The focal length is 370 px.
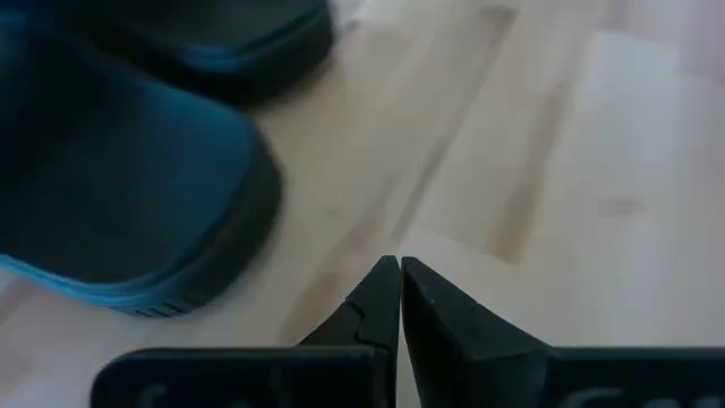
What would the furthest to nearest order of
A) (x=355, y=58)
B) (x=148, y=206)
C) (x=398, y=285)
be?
1. (x=355, y=58)
2. (x=148, y=206)
3. (x=398, y=285)

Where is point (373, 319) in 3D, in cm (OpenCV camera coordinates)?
(0.1, 2.0, 6.7)

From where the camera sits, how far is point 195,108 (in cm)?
14.5

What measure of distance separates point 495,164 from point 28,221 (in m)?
0.18

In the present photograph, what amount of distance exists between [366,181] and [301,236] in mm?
37

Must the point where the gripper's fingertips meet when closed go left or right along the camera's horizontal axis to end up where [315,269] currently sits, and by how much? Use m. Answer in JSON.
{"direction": "left", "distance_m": 0.030}

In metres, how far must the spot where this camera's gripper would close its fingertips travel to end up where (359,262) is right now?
0.04

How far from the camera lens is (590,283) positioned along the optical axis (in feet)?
0.45

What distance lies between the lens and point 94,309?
0.462 feet

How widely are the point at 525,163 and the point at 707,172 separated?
7.6cm

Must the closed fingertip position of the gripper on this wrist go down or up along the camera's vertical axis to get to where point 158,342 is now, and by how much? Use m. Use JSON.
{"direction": "down", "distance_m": 0.031}

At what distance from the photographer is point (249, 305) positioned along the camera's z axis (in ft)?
0.46

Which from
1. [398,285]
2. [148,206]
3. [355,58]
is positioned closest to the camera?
[398,285]

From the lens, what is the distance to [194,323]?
0.14m

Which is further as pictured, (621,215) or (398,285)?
(621,215)

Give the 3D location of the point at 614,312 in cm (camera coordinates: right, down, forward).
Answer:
(8.9, 3.7, 13.0)

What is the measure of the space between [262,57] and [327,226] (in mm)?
82

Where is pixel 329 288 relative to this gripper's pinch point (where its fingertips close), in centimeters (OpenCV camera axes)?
(-2.4, 1.2, 3.1)

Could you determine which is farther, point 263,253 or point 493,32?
point 493,32

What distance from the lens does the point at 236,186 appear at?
0.418 ft

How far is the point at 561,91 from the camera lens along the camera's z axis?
7.23 inches

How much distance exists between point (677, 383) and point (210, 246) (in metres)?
0.12

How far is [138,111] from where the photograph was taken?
0.487ft

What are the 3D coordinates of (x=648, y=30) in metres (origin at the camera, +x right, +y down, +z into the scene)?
(0.158, -0.099, 0.202)

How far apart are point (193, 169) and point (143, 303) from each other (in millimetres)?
48

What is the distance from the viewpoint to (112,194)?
132 mm
